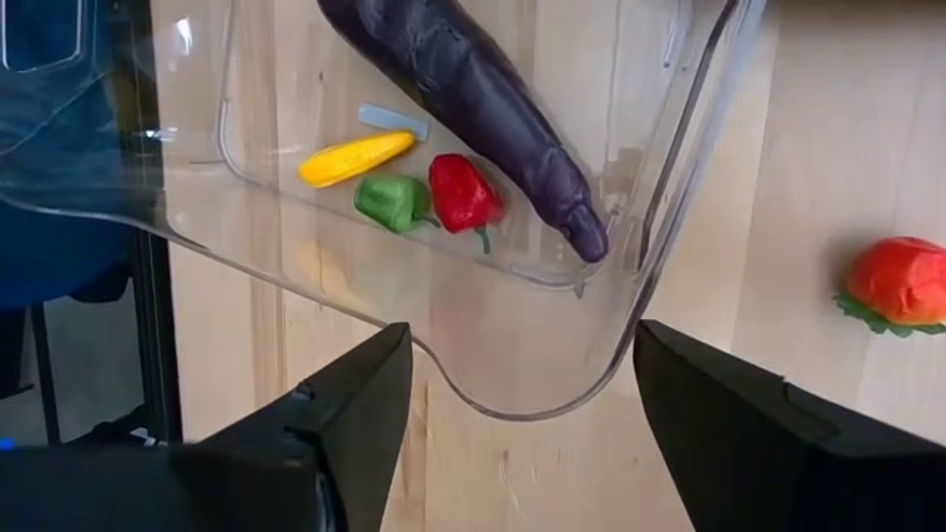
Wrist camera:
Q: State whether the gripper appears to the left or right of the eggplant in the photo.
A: right
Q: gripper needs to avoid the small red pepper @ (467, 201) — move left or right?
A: right
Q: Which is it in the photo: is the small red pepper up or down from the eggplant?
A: down
